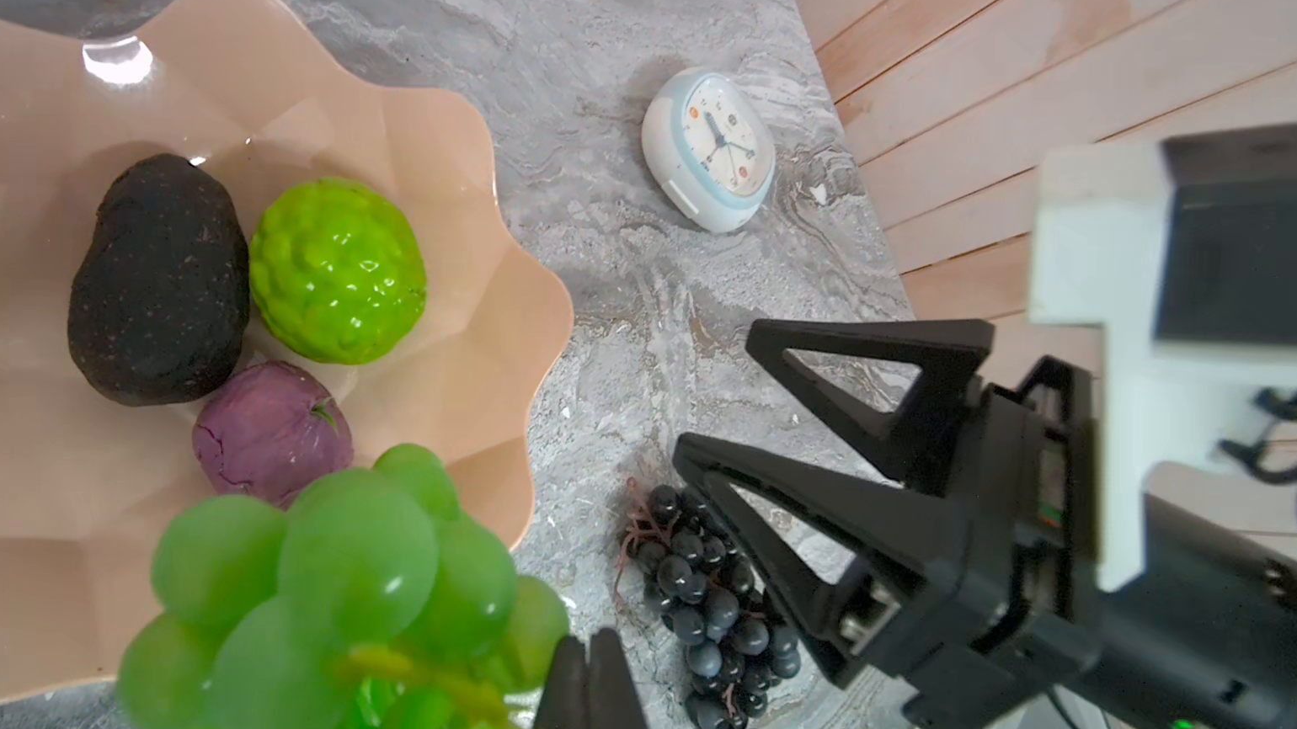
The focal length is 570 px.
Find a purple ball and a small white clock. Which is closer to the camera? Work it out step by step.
Purple ball: pixel (268, 432), depth ≈ 20.9 cm
Small white clock: pixel (706, 137), depth ≈ 39.1 cm
Compare the depths: 20.9 < 39.1
Closer: purple ball
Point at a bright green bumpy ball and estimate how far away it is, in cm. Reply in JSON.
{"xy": [335, 259], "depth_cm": 21.4}
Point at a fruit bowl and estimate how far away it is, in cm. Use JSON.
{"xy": [15, 487], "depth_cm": 19.4}
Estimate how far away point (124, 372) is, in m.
0.199
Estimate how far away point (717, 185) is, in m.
0.381
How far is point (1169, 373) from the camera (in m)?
0.113
